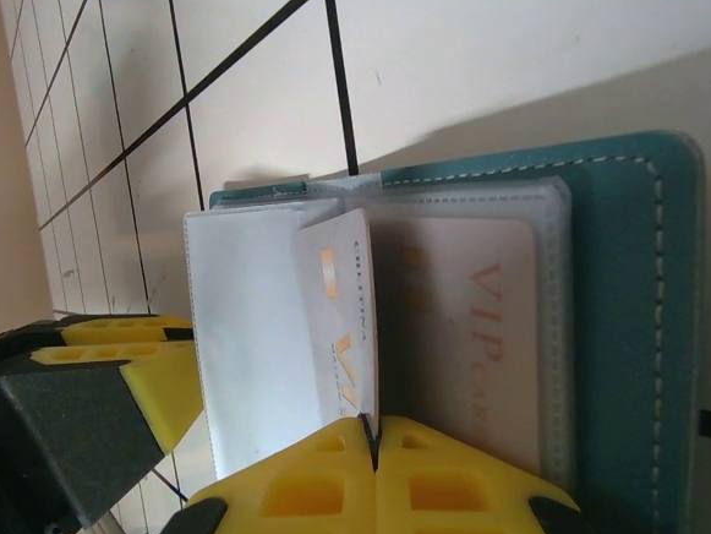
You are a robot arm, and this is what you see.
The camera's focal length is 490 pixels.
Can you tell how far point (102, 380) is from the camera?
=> The camera is 155 mm from point (102, 380).
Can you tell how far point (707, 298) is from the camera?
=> The camera is 66 mm from point (707, 298).
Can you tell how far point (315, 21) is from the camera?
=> The camera is 126 mm from point (315, 21).
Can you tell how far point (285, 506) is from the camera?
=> The camera is 70 mm from point (285, 506).
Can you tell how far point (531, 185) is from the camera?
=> The camera is 70 mm from point (531, 185).
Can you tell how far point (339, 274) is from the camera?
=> The camera is 97 mm from point (339, 274).
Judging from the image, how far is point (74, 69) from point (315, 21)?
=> Approximately 296 mm.
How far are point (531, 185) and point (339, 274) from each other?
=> My estimate is 42 mm.
